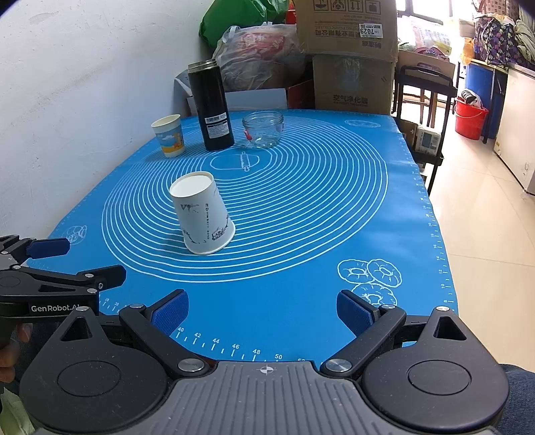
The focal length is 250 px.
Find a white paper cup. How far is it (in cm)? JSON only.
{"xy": [207, 225], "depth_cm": 27.0}
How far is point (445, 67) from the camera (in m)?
0.479
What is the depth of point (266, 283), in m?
0.253
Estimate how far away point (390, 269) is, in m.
0.243
